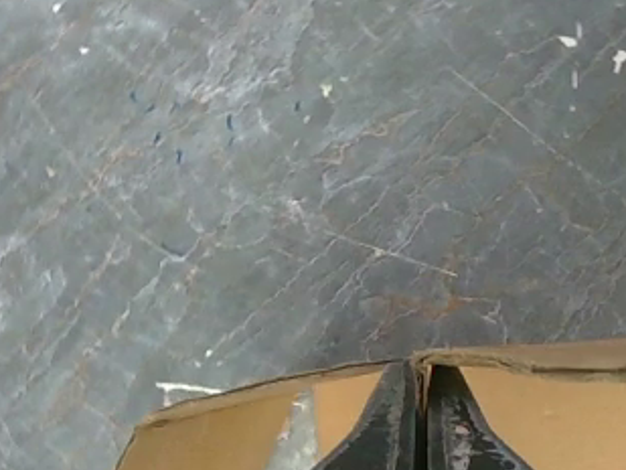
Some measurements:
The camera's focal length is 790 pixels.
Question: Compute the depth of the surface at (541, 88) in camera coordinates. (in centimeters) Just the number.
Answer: 34.6

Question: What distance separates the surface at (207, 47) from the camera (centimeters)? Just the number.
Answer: 37.5

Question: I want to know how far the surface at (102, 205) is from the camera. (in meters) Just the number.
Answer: 0.378

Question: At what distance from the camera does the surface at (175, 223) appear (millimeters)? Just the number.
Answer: 372

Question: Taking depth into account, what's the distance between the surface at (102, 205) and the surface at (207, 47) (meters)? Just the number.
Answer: 0.087

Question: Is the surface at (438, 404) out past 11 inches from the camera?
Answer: no

